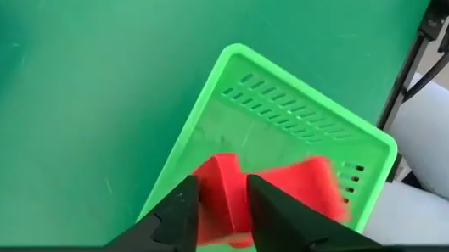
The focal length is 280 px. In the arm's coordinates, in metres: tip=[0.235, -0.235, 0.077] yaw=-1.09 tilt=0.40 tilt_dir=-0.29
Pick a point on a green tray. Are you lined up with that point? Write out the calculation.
Green tray: at (263, 117)
Spot straight below the gripper: (222, 188)
Error right in the picture ≈ 0.053 m
Error up in the picture ≈ 0.029 m
Picture right, in the arm's axes = (cos(yaw), sin(yaw)) = (cos(-1.09), sin(-1.09)) = (0.462, -0.887)
Picture up, in the arm's axes = (-sin(yaw), cos(yaw)) = (0.887, 0.462)
Move = error right × picture right + error up × picture up = 0.053 × (0.462, -0.887) + 0.029 × (0.887, 0.462) = (0.050, -0.034) m
Goal = tip + move = (0.235, -0.235) + (0.050, -0.034) = (0.285, -0.269) m
Distance to move = √(0.050² + (-0.034)²) = 0.060 m
Lined up (within 0.02 m)? 0.060 ≥ 0.02, so no
